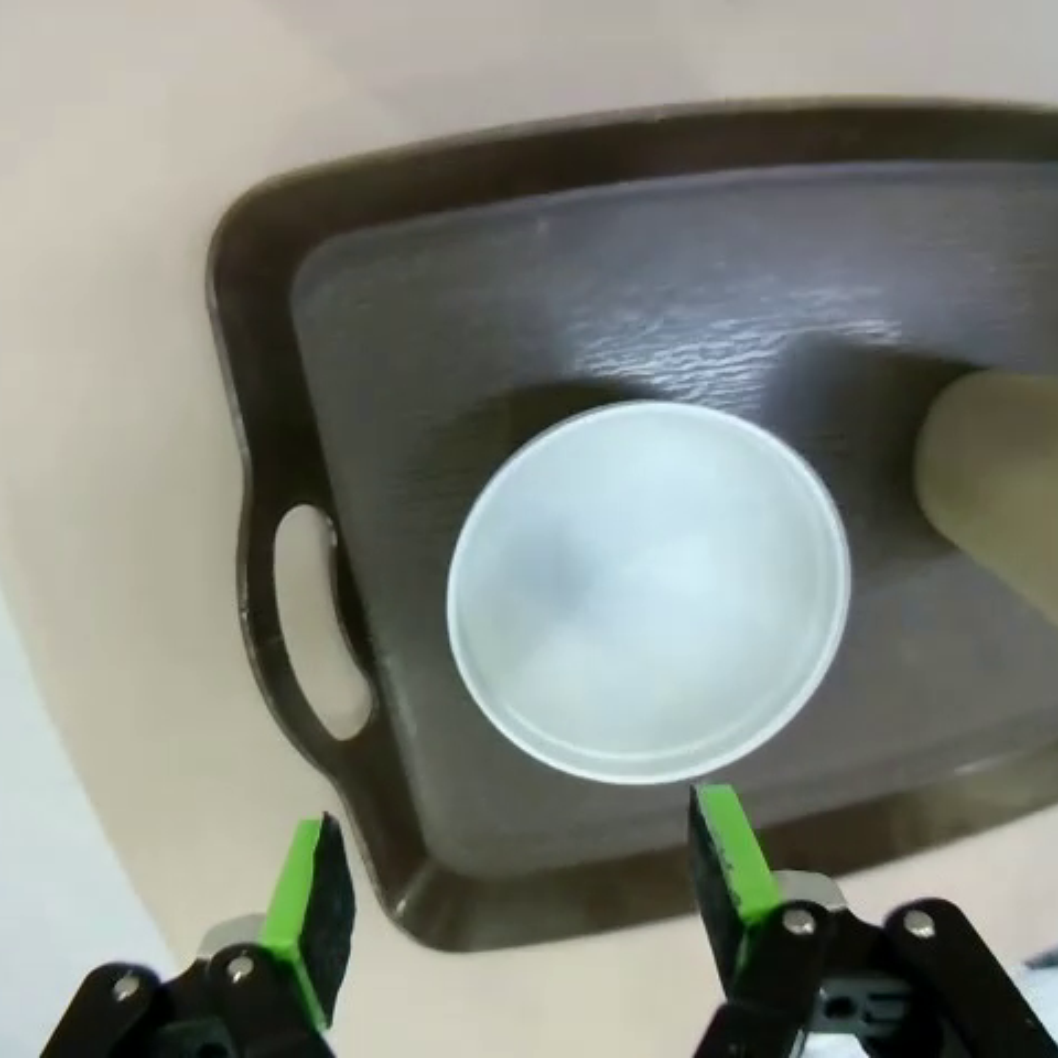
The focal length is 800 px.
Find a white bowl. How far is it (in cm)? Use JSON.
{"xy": [651, 567], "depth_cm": 27.3}
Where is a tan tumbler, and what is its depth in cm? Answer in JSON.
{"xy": [1048, 474], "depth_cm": 19.3}
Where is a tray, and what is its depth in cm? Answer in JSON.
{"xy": [799, 270], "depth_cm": 25.7}
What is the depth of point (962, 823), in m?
0.321
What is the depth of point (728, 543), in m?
0.268
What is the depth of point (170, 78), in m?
0.223
